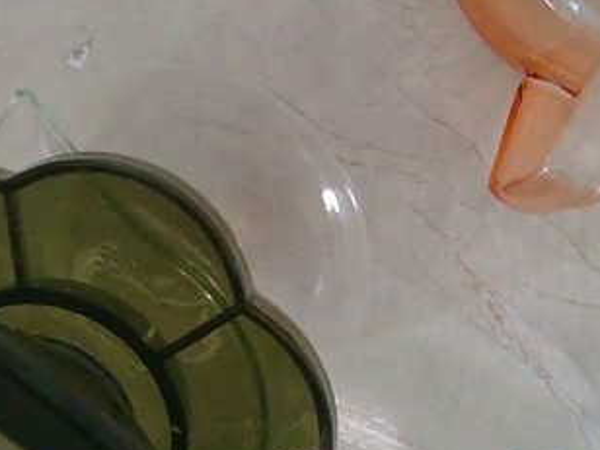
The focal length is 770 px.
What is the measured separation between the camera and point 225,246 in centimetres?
11.9

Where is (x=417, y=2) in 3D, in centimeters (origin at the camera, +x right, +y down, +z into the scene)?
(3.2, -6.2, 21.9)

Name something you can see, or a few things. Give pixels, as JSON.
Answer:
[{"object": "clear disc", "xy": [308, 205]}]

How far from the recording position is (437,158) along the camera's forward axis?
228 mm

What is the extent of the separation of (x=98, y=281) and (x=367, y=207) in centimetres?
12.4

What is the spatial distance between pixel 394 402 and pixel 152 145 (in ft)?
0.360

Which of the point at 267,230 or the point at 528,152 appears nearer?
the point at 528,152

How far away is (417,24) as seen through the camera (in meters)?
0.220

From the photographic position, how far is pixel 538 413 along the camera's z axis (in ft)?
0.800

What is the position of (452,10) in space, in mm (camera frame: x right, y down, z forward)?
(42, -60, 219)

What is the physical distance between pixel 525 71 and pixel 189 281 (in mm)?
121

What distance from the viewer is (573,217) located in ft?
0.755

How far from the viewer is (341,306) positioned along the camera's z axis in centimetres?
23.9

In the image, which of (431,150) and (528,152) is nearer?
(528,152)

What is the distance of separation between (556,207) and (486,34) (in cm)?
5.8

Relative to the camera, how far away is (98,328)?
12.2cm

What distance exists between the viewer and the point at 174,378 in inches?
4.88
